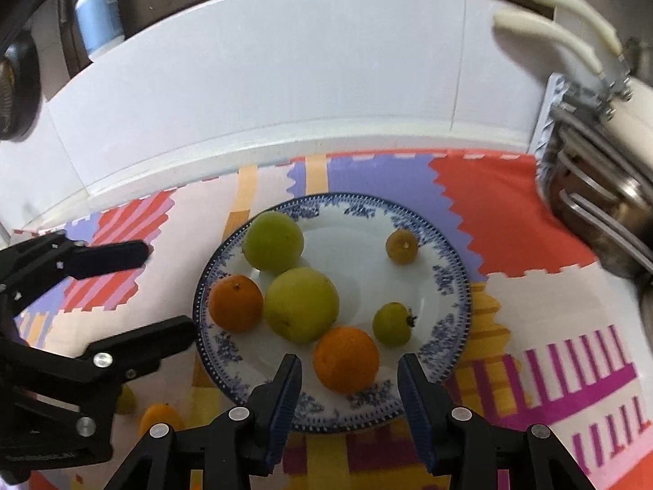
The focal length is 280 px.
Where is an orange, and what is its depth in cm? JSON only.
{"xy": [346, 359], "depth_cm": 15.1}
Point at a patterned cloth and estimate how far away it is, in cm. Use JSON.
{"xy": [545, 355], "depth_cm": 17.8}
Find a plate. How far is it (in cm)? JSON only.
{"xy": [346, 229], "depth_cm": 25.5}
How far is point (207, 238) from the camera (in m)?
0.266
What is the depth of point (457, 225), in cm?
26.4
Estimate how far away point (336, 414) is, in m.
0.156
